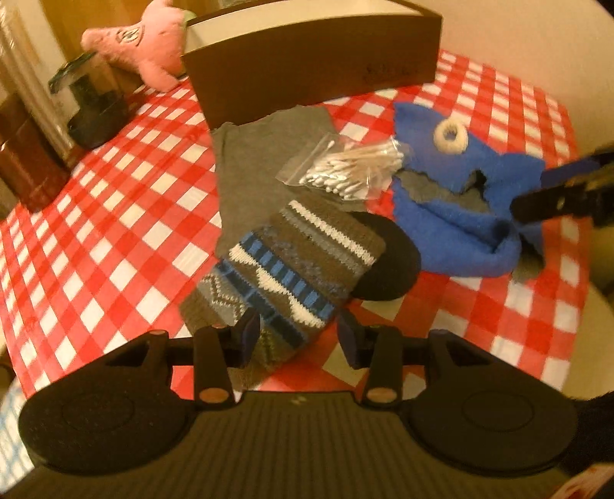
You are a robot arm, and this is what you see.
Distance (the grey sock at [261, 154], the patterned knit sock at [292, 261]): 0.149 m
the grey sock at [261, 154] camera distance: 0.295 m
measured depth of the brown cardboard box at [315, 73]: 0.307 m
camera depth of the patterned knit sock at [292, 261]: 0.199 m
